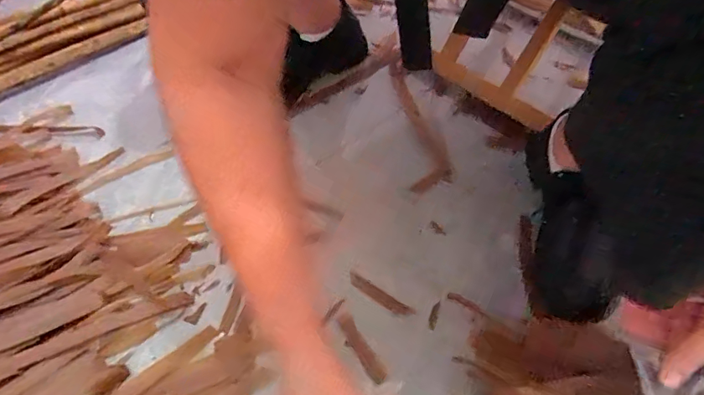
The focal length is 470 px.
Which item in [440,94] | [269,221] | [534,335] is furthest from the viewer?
[440,94]

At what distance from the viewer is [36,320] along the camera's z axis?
21.15 inches

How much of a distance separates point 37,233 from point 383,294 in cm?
45.8

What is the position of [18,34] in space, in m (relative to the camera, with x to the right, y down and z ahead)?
(-0.584, -0.286, 0.816)

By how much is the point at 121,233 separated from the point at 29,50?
445 millimetres

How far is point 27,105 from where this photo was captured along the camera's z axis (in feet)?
2.533

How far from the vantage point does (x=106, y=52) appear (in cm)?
82.9

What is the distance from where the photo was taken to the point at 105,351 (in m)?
0.525

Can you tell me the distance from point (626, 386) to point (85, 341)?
551mm

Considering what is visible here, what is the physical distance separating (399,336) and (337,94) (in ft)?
1.286

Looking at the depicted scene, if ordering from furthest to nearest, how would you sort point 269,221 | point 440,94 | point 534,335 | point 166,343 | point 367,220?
1. point 440,94
2. point 367,220
3. point 166,343
4. point 534,335
5. point 269,221

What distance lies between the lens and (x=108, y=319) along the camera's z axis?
21.51 inches

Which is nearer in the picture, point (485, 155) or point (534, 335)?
point (534, 335)

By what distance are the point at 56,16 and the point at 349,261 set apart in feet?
2.291

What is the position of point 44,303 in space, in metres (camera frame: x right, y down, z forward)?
(-0.362, 0.125, 0.547)

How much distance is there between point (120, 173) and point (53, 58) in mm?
304

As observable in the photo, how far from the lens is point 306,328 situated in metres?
0.539

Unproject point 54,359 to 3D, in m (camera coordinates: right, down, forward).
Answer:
(-0.328, 0.179, 0.512)

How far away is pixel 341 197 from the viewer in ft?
2.071

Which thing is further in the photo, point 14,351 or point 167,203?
point 167,203

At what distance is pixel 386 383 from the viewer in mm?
500

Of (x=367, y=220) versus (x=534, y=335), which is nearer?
(x=534, y=335)

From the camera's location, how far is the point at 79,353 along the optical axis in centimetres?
52.1
